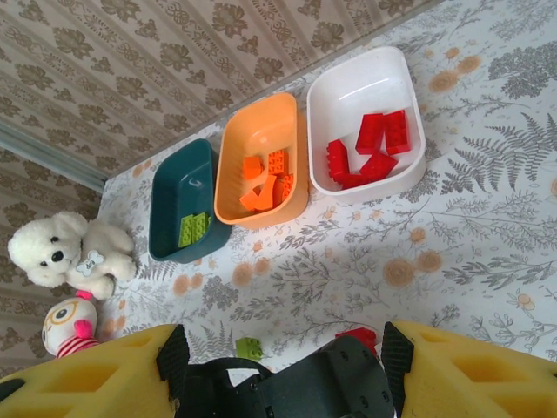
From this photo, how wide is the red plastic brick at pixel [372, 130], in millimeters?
That'd be about 35 mm.
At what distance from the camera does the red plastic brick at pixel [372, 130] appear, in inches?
Estimated at 20.6 in.
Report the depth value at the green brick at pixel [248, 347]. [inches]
19.1 in from the camera.
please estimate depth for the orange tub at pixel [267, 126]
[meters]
That's 0.677 m.
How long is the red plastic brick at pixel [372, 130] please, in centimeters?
I'd put the red plastic brick at pixel [372, 130] at 6.5 cm.
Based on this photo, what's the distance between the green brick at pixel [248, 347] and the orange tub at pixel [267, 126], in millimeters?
Around 411 mm.
